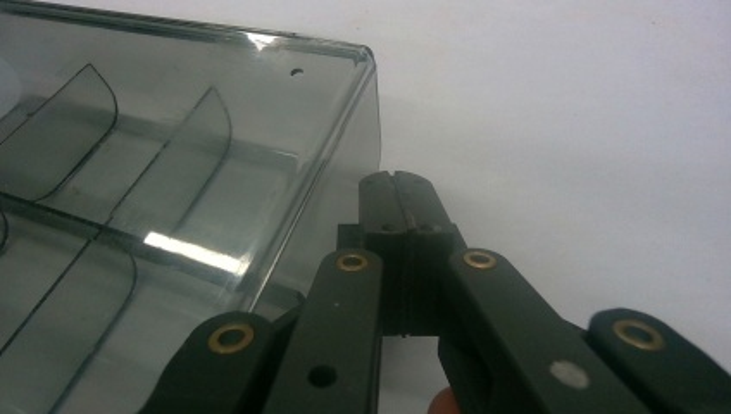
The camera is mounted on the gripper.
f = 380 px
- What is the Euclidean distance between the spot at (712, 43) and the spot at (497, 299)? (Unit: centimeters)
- 17.8 centimeters
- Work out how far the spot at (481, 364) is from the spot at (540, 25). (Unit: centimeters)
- 17.2 centimeters
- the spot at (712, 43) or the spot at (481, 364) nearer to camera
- the spot at (481, 364)
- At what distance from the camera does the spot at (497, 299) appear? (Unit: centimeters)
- 6.1 centimeters
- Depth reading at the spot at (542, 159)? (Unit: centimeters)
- 13.5 centimeters
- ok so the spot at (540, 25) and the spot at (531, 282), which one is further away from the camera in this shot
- the spot at (540, 25)
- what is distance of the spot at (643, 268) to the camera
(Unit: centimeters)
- 11.0 centimeters
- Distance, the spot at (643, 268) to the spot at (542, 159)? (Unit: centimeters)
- 4.7 centimeters
